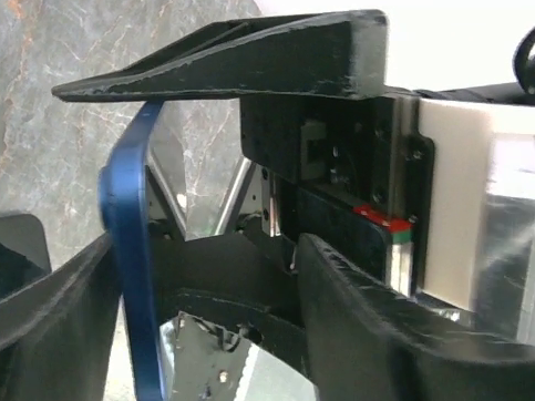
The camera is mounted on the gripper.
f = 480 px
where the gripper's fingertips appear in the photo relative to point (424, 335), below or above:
above
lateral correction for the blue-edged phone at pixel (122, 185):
left
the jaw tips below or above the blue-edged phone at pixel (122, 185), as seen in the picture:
below
